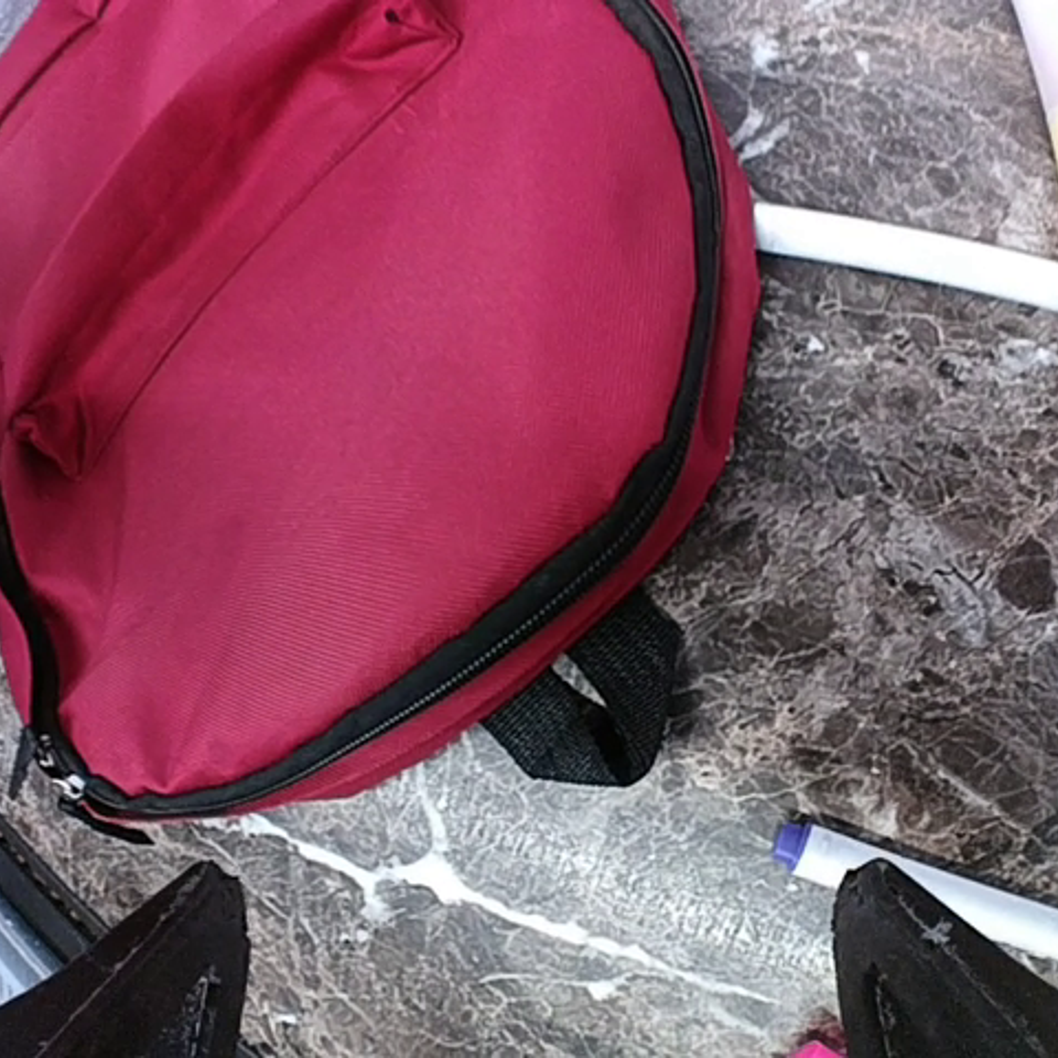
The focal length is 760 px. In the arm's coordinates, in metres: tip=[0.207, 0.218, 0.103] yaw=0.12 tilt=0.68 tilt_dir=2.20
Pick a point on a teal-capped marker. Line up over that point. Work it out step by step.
Teal-capped marker: pixel (966, 265)
Going straight down, the gripper lands at: (680, 785)
Offset right in the image ≈ 0.081 m
Offset up in the image ≈ 0.125 m
Image right, in the arm's axes = (cos(yaw), sin(yaw)) = (cos(0.12), sin(0.12)) = (0.993, 0.120)
Image up, in the arm's axes = (-sin(yaw), cos(yaw)) = (-0.120, 0.993)
Move = offset right * image right + offset up * image up = 0.081 * (0.993, 0.120) + 0.125 * (-0.120, 0.993) = (0.065, 0.134) m
New position = tip + move = (0.207, 0.218) + (0.065, 0.134) = (0.272, 0.352) m
Distance to move = sqrt(0.065^2 + 0.134^2) = 0.149 m
Lined up before the move (within 0.02 m)? 0.149 >= 0.02, so no
